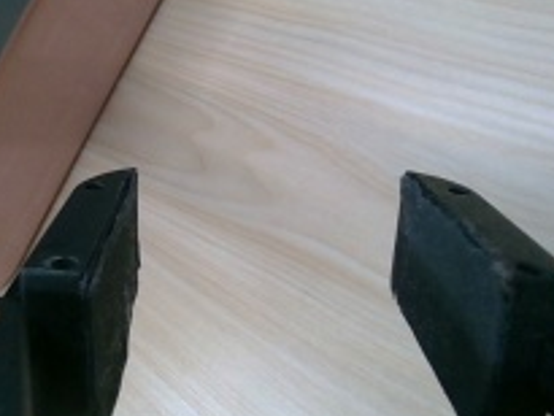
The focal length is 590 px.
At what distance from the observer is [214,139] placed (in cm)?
27.6

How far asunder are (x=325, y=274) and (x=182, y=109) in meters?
0.12

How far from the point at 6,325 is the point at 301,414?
16.9 cm

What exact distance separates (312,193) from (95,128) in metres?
0.15

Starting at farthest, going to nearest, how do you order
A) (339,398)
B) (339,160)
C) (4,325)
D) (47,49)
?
(47,49)
(339,160)
(339,398)
(4,325)

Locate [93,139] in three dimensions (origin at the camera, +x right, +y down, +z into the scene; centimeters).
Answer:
(-10.4, -3.9, 32.0)

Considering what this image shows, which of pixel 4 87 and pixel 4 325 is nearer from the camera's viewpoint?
pixel 4 325

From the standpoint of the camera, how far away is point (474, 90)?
0.22m

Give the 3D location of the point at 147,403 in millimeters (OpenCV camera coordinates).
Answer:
(-56, 84, 251)

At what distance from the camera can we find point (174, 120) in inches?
11.57

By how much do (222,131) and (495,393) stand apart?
21.3cm

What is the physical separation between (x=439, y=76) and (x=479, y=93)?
0.02 m

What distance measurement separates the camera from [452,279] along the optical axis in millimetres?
88

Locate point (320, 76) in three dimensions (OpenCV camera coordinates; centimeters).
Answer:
(1.8, -5.7, 25.7)

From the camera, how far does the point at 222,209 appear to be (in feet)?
0.86

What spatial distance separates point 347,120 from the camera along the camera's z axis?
0.24 metres

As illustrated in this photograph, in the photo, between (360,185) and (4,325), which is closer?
(4,325)

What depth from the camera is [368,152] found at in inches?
9.26

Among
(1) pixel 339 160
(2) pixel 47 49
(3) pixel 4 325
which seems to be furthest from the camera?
(2) pixel 47 49

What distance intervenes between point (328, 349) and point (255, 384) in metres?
0.03

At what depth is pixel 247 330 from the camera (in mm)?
238

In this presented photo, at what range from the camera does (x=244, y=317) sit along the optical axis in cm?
24.1
